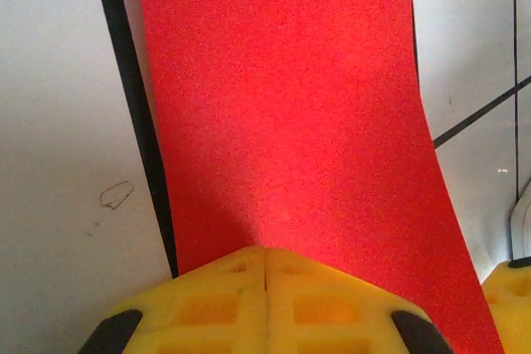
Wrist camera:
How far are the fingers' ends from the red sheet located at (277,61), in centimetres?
About 4.9 centimetres straight-line.
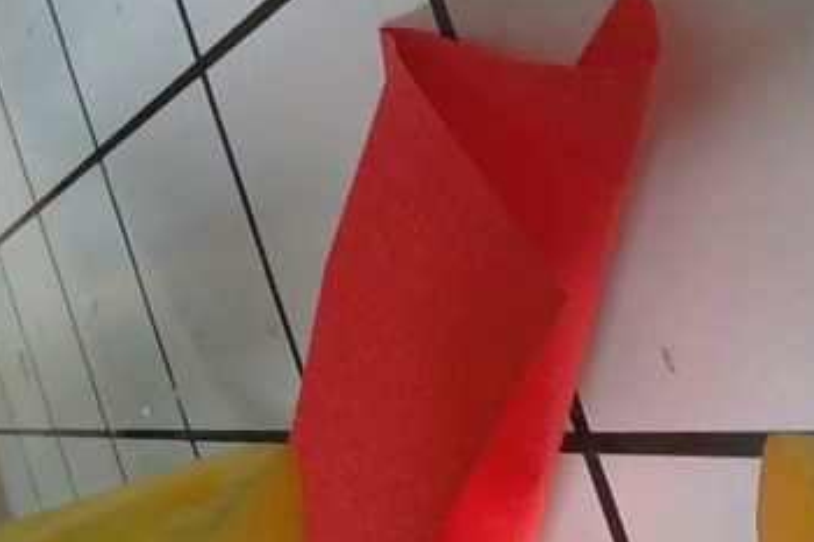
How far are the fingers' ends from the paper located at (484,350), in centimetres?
About 5.3 centimetres straight-line.
